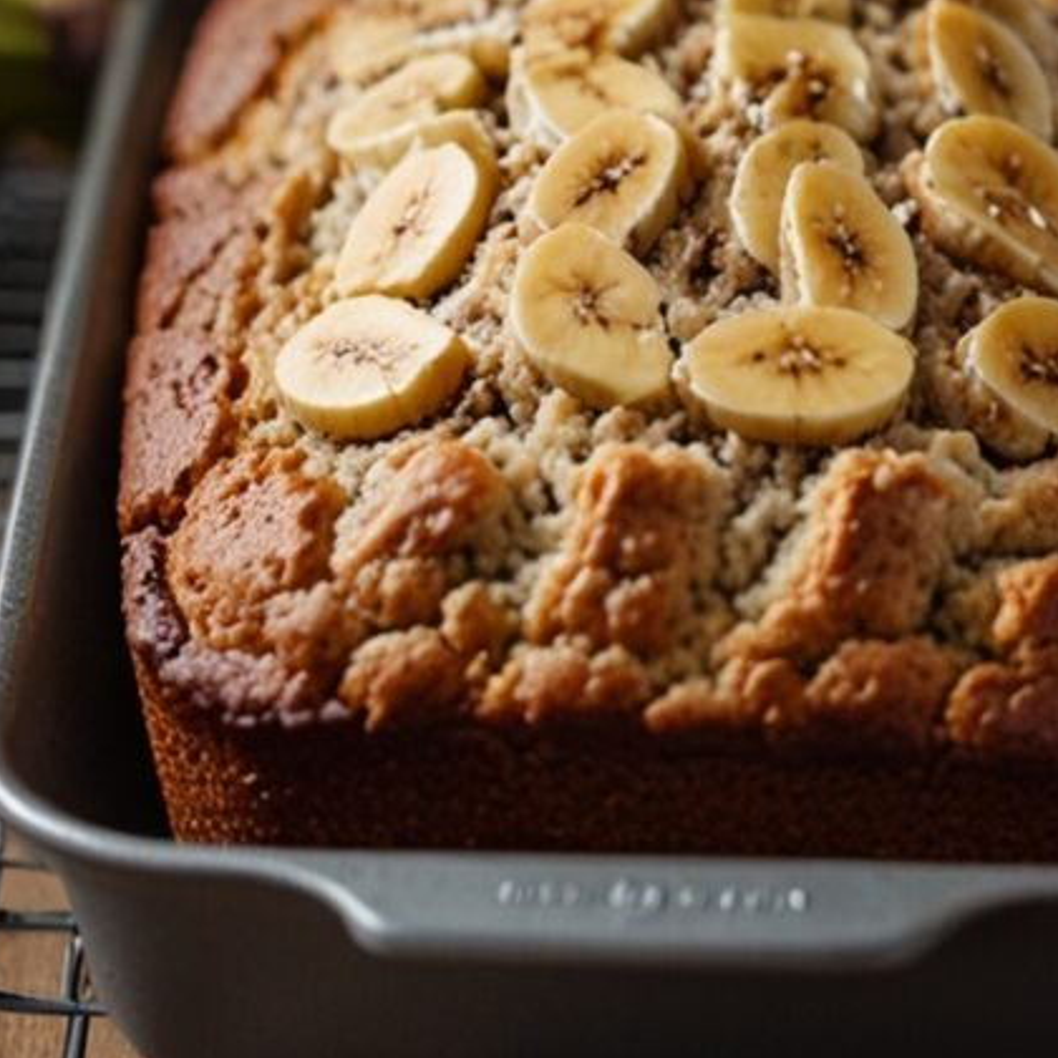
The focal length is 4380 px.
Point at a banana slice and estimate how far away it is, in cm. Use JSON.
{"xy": [799, 376], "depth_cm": 42.9}
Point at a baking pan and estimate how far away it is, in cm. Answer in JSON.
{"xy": [623, 925], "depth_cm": 39.3}
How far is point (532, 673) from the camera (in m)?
0.414
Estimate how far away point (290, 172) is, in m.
0.479
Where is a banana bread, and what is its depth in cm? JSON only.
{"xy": [693, 379], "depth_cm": 42.9}
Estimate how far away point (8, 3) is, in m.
0.570
